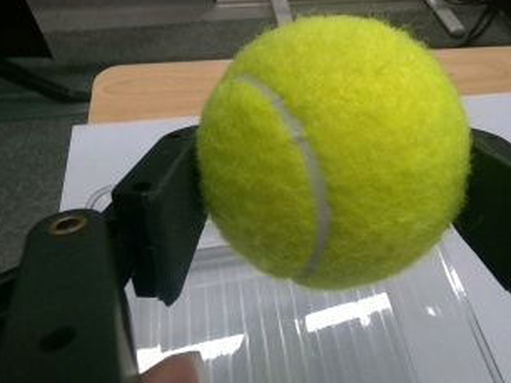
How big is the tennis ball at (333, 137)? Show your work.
Actual span ≈ 6.6 cm
Opposite edges: (333, 17), (333, 288)
Span in pixels = 288 - 17 = 271 px
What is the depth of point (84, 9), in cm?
141.0
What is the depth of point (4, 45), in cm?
105.7
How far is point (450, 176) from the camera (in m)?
0.083
